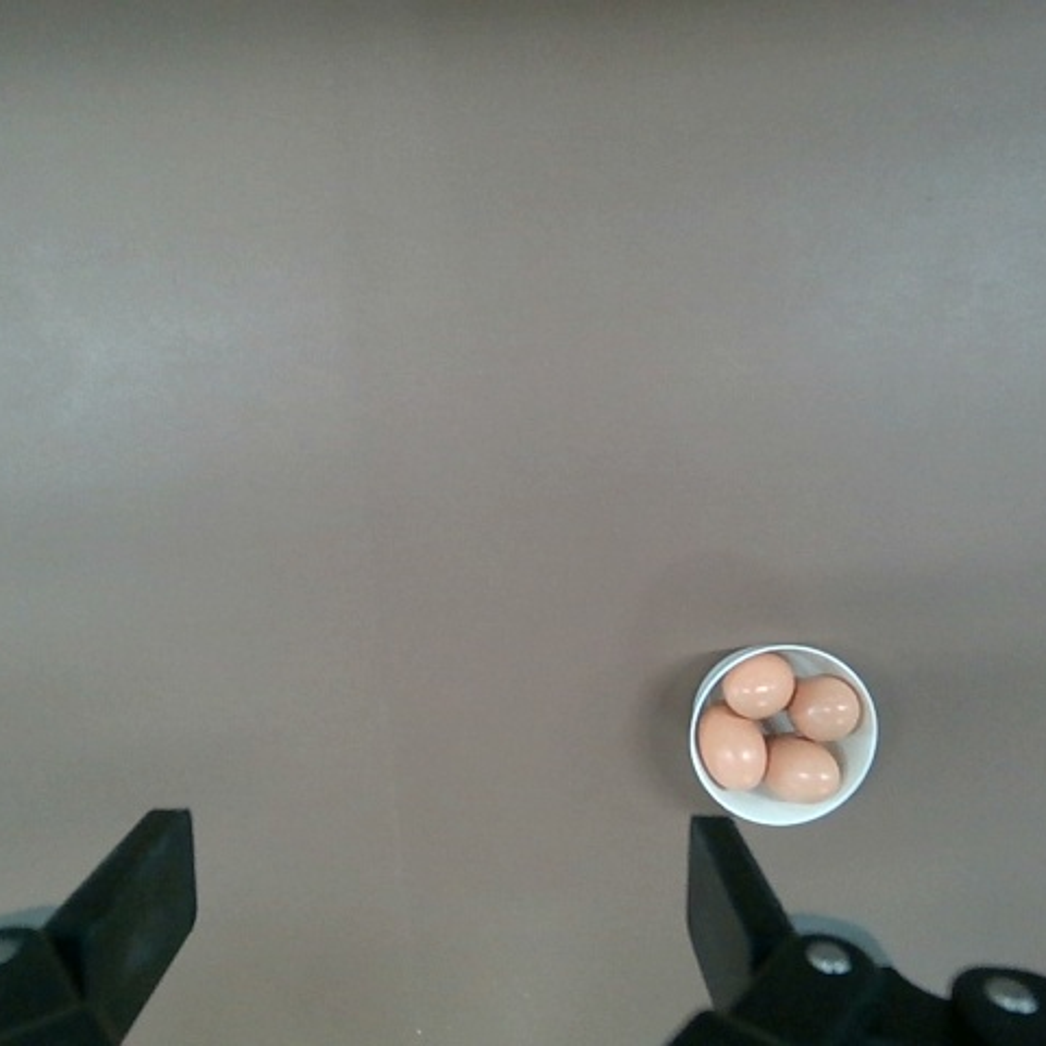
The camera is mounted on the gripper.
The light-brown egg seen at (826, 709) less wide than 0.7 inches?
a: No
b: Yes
a
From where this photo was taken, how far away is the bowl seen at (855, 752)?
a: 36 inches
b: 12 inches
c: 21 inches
c
